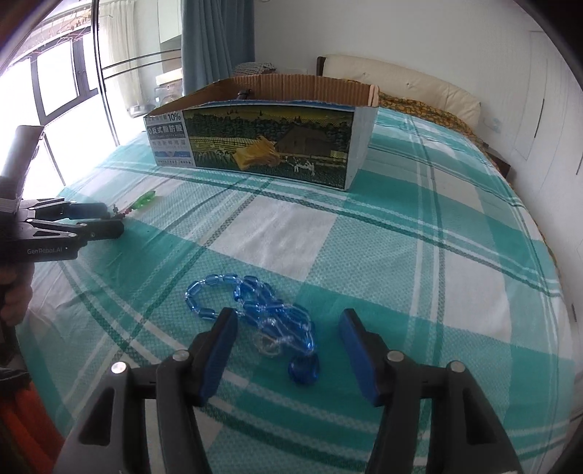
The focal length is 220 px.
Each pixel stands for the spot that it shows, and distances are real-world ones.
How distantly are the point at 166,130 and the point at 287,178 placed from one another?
0.171 m

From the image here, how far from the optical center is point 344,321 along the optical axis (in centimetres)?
10.7

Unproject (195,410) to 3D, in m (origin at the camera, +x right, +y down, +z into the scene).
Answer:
(-0.048, 0.083, 0.088)

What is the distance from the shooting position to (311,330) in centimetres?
11.7

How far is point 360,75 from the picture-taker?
157.6cm

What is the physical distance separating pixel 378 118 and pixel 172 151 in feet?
1.487

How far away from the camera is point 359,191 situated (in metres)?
0.212

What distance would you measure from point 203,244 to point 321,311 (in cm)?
10.2

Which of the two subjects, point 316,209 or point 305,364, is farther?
point 316,209

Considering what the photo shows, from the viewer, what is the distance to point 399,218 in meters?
0.185

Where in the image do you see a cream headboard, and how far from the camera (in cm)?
(400, 84), 146.6 cm

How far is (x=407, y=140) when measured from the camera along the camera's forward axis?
33.3cm

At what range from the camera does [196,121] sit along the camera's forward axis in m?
0.202

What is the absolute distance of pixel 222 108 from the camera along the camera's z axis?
18.1cm

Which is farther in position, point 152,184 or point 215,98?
point 215,98

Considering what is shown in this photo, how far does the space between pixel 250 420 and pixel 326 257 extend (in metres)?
0.116

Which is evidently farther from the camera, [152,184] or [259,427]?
[152,184]

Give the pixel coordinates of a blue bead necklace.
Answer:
(251, 310)

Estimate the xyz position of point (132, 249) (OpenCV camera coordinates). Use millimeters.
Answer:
(-138, -2, 164)
